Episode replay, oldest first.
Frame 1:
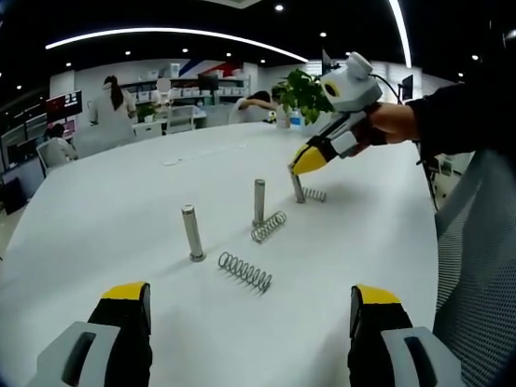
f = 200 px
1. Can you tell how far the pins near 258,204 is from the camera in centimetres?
22.7
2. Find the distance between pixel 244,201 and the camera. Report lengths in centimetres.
29.9
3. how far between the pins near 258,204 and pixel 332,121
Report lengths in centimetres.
18.1
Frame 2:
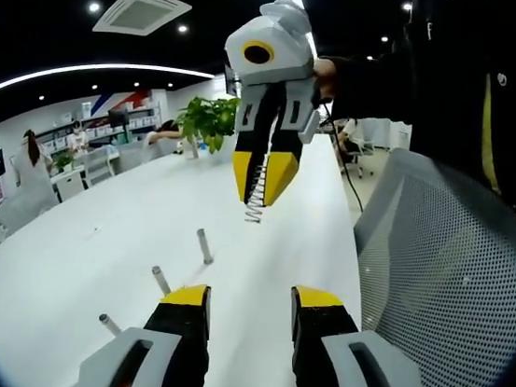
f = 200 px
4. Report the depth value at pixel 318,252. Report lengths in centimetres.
29.0
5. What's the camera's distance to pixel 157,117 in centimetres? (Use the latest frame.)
547.3
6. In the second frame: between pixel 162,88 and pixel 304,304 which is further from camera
pixel 162,88
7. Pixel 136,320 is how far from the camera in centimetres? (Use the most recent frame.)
17.4
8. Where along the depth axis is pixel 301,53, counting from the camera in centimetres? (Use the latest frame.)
14.3
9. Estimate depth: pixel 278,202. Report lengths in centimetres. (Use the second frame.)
46.7
